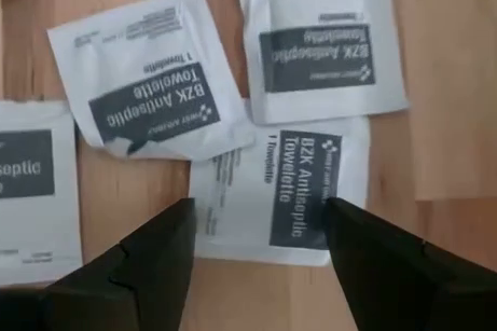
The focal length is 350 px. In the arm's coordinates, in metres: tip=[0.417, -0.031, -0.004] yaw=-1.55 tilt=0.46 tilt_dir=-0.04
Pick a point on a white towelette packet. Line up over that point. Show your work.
White towelette packet: pixel (281, 196)
Where the gripper would land: (264, 210)
Offset right in the picture ≈ 0.006 m
Offset up in the picture ≈ 0.004 m
Picture right, in the arm's axes = (cos(yaw), sin(yaw)) = (cos(-1.55), sin(-1.55)) = (0.021, -1.000)
Picture up, in the arm's axes = (-sin(yaw), cos(yaw)) = (1.000, 0.021)
Move = offset right × picture right + offset up × picture up = 0.006 × (0.021, -1.000) + 0.004 × (1.000, 0.021) = (0.004, -0.006) m
New position = tip + move = (0.417, -0.031) + (0.004, -0.006) = (0.421, -0.037) m
Distance to move = √(0.004² + (-0.006)²) = 0.007 m
Lined up already (within 0.02 m)? 0.007 < 0.02, so yes
